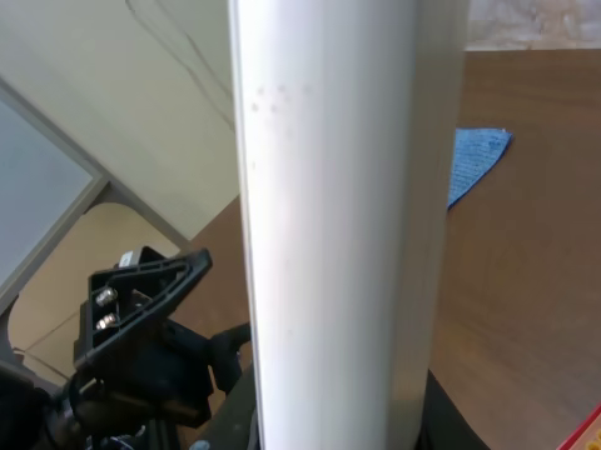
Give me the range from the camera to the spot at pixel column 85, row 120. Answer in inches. 52.4 inches.
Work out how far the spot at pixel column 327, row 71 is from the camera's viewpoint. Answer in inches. 1.6 inches.
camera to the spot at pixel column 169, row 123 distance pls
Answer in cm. 146.9 centimetres.
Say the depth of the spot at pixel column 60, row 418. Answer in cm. 26.9 centimetres.
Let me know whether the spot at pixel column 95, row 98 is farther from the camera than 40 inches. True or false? True.
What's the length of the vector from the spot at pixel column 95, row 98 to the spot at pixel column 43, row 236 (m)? 0.457 metres.
